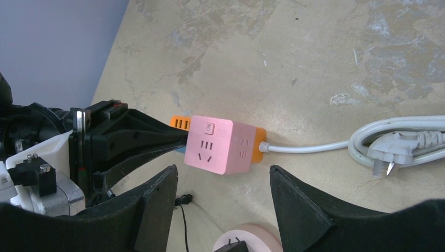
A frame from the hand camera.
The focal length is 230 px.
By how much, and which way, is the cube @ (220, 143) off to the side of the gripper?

0.2in to the left, roughly.

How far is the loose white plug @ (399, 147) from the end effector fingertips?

Distance is 6.5in.

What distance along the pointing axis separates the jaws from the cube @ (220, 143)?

It's 2.9in.

